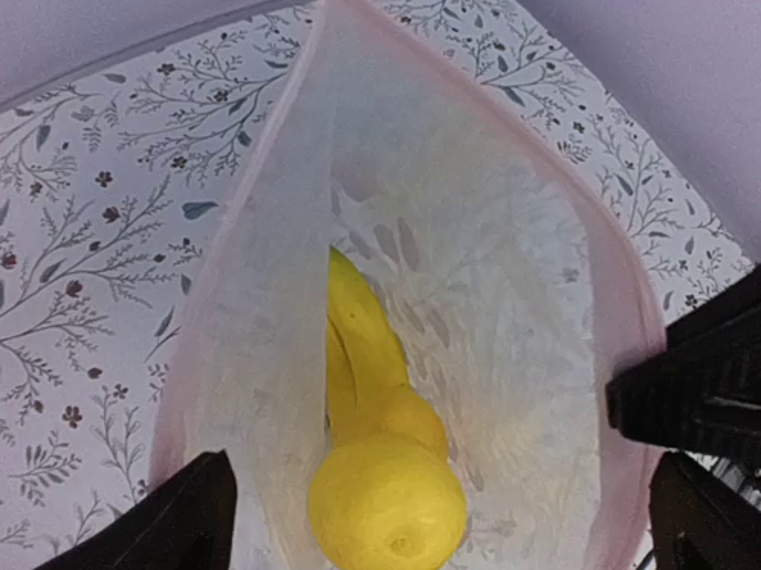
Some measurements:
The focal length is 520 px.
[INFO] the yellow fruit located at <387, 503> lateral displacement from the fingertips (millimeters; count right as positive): -23
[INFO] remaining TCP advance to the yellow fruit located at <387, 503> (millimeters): 65
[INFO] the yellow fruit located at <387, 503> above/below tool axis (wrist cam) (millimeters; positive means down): 105
